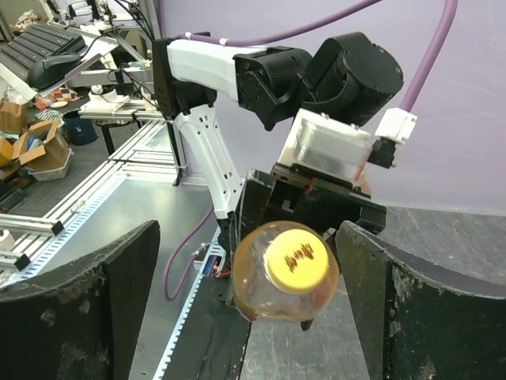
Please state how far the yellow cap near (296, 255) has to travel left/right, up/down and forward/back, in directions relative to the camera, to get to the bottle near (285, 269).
0.5 cm left, 0.6 cm down, 0.3 cm back.
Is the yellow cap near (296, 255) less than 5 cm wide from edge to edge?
Yes.
